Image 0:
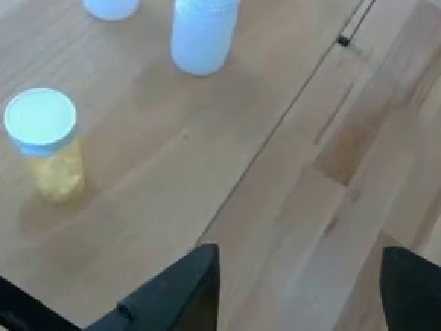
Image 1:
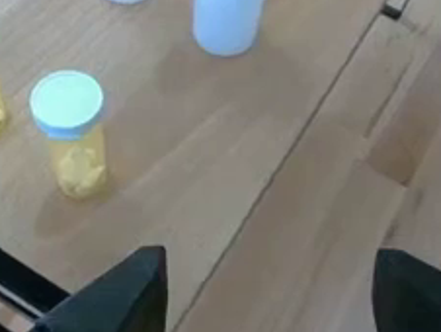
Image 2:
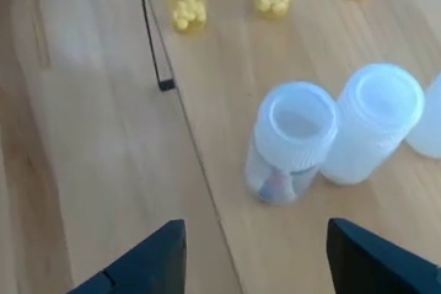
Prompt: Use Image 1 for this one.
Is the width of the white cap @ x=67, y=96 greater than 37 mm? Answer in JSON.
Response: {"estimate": false}

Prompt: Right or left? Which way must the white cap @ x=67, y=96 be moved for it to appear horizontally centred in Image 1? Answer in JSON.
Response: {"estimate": "right"}

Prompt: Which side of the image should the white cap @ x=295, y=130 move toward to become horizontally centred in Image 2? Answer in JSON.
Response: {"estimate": "left"}

